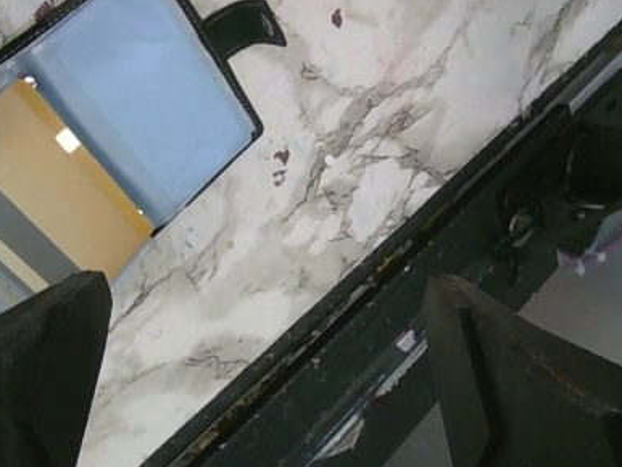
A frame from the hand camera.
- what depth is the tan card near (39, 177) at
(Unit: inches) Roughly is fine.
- Approx. 9 inches.
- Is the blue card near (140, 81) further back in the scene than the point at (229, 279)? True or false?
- False.
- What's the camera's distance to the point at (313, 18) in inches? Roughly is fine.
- Approx. 13 inches.
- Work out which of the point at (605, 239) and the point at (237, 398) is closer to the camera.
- The point at (237, 398).
